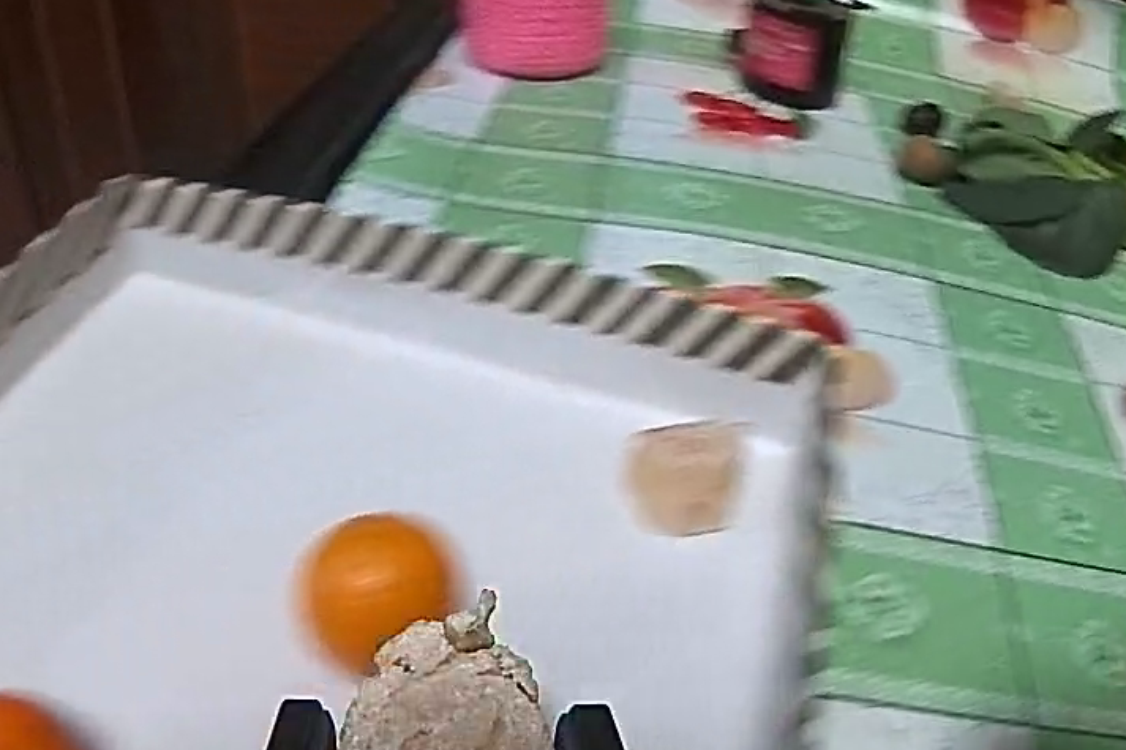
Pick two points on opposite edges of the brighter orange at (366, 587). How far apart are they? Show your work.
Physical size: about 3.1 cm
Endpoints: (312, 628), (436, 537)
Size in the image = sqrt((436 - 312)^2 + (628 - 537)^2) = 154 px
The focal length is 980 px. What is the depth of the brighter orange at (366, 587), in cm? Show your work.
Depth = focal length * physical size / size in the image = 980 * 3.1 / 154 = 19.7 cm
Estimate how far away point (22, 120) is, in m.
1.275
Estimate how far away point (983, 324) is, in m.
0.319
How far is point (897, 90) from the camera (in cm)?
48.7
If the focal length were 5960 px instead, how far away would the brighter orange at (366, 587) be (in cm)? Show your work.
Depth = focal length * physical size / size in the image = 5960 * 3.1 / 154 = 120.0 cm
